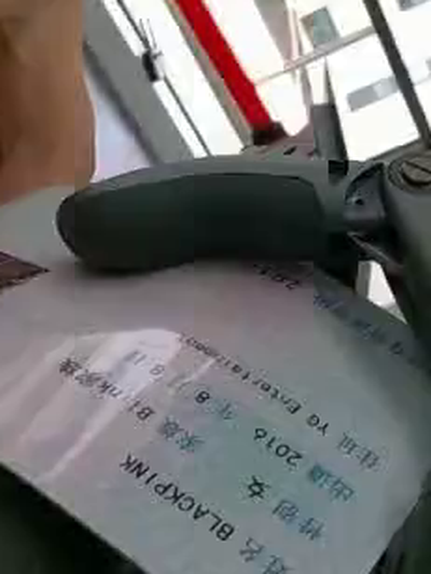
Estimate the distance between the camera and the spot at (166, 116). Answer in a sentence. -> That's 342 centimetres.
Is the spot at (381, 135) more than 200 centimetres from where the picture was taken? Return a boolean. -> True
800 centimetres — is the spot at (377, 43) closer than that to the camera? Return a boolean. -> True
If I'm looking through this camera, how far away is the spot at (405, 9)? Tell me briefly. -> Roughly 348 centimetres from the viewpoint.
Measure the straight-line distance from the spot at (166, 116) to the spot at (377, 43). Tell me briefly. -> Around 104 centimetres, point to point.
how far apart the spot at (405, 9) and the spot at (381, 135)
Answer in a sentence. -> It's about 63 centimetres.
